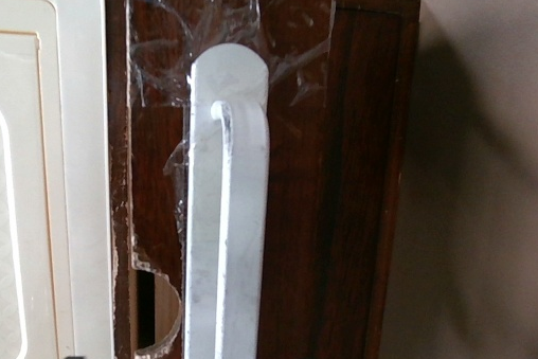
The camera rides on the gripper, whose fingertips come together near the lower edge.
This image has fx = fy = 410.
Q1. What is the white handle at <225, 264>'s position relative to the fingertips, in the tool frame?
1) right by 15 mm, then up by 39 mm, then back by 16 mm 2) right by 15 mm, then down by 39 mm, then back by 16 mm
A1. 1

